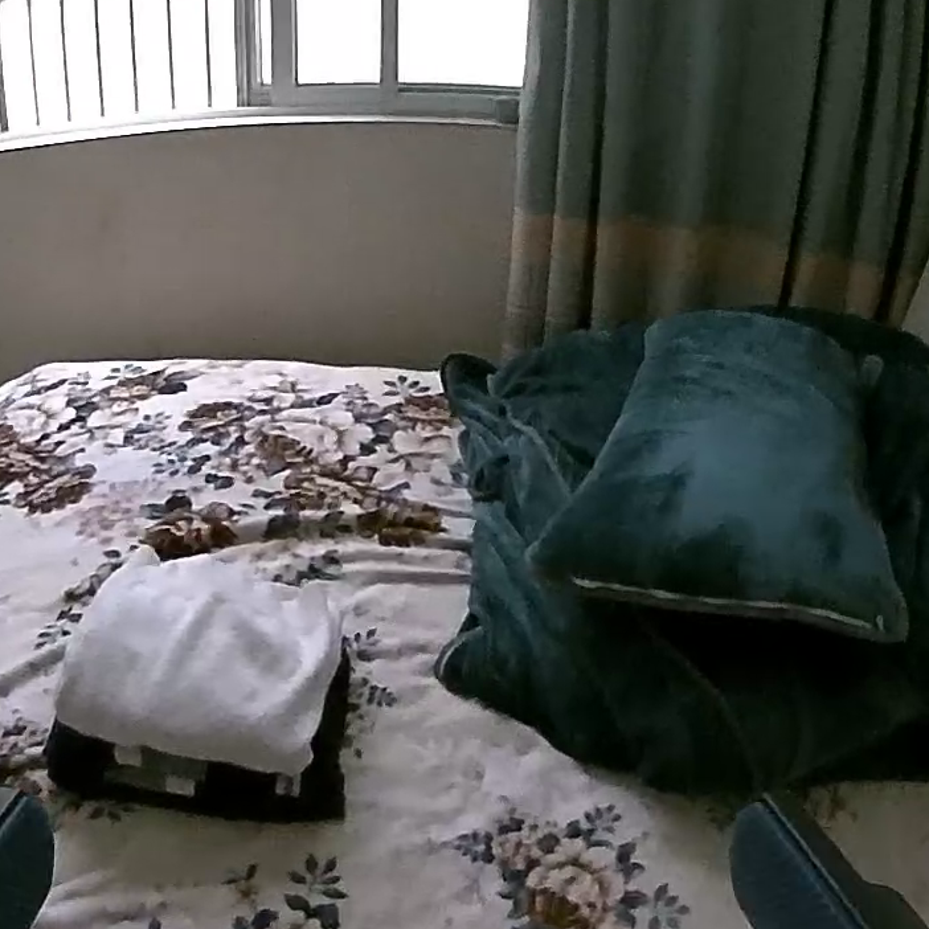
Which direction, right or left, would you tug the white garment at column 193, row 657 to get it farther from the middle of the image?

left

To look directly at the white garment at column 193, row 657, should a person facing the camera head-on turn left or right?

right

